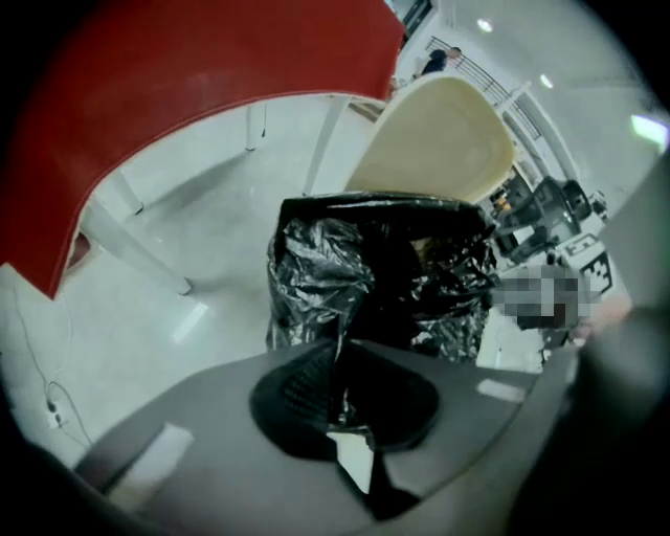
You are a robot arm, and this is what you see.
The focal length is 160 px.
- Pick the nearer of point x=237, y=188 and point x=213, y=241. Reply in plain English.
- The nearer one is point x=213, y=241.
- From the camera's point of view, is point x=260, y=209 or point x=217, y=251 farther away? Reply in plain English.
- It's point x=260, y=209.
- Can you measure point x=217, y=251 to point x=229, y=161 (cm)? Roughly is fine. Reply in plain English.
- My estimate is 57 centimeters.
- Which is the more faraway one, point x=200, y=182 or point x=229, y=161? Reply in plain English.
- My answer is point x=229, y=161.
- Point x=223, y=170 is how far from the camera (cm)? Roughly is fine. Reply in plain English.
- 66 centimeters or so.
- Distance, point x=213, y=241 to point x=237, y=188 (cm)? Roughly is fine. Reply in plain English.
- Looks like 30 centimeters.
